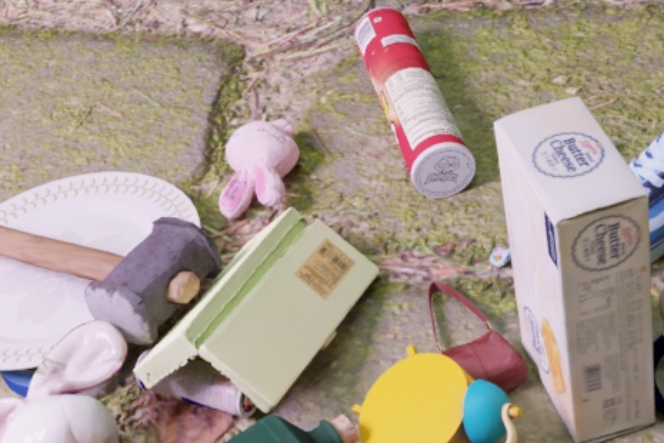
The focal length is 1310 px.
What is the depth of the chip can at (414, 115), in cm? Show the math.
Edges: (367, 11), (456, 194)
Physical span across the view ≈ 17.3 cm
Span in the image = sqrt((456 - 367)^2 + (194 - 11)^2) = 203 px
Depth = focal length * physical span / span in the image = 1310 * 17.3 / 203 = 111.6 cm
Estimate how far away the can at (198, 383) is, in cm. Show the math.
Edges: (156, 385), (256, 412)
Physical span across the view ≈ 7.7 cm
Span in the image = sqrt((256 - 156)^2 + (412 - 385)^2) = 104 px
Depth = focal length * physical span / span in the image = 1310 * 7.7 / 104 = 97.0 cm
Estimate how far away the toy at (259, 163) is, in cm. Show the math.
Edges: (241, 126), (241, 216)
Physical span across the view ≈ 7.7 cm
Span in the image = 216 - 126 = 90 px
Depth = focal length * physical span / span in the image = 1310 * 7.7 / 90 = 112.1 cm
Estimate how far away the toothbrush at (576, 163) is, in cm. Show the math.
Edges: (599, 141), (489, 264)
Physical span across the view ≈ 12.9 cm
Span in the image = sqrt((599 - 489)^2 + (264 - 141)^2) = 165 px
Depth = focal length * physical span / span in the image = 1310 * 12.9 / 165 = 102.4 cm
